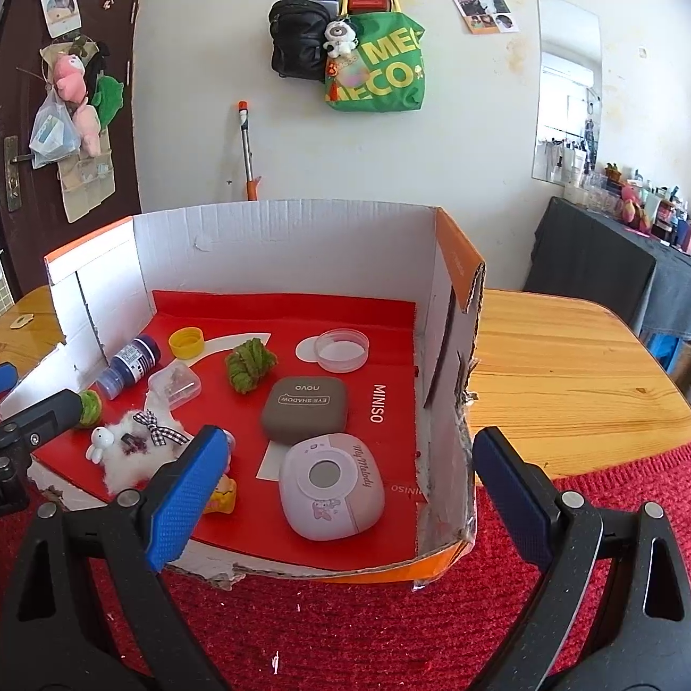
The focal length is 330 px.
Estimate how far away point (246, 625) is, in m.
0.100
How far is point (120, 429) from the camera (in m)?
0.148
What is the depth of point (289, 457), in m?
0.140
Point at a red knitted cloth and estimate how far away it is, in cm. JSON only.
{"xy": [351, 628], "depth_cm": 10.3}
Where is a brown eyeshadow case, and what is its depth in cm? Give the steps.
Pixel: (304, 410)
Endpoints: (262, 411), (347, 411)
Span in the image = 347 - 262 = 85 px
Physical span ≈ 4.5 cm
Depth = focal length × physical span / span in the image = 330 × 4.5 / 85 = 17.5 cm
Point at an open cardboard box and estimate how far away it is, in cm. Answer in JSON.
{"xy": [282, 239], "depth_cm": 21.9}
